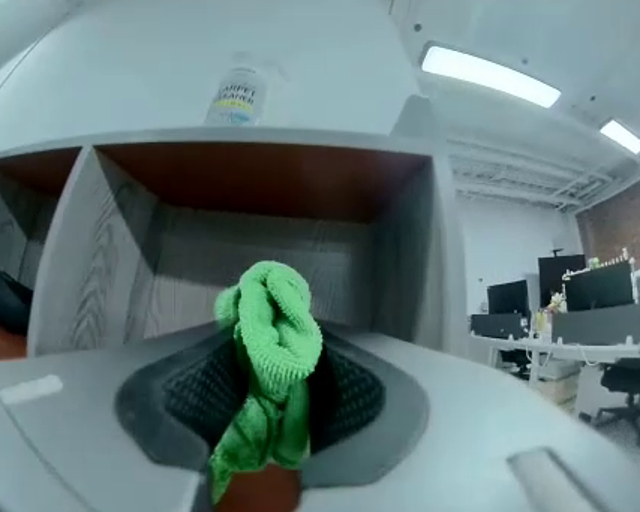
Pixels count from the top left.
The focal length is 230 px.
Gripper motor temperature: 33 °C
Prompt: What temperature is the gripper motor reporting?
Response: The gripper motor is reporting 33 °C.

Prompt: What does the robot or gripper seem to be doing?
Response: Handling a cloth, perhaps for cleaning

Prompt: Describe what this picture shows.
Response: A gripper holds a green cloth in front of an open grey wooden shelf with a bottle of carpet cleaner on top, and office desks with monitors are off to the right.

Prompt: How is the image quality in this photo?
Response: The picture is somewhat soft and has wide-angle distortion.

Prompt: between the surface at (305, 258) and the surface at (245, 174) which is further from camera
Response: Between the surface at (245, 174) and the surface at (305, 258), the one that lies farther from the camera is the surface at (305, 258).

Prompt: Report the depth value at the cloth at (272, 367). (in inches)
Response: The distance from the camera to the cloth at (272, 367) comes out to 2.9 in.

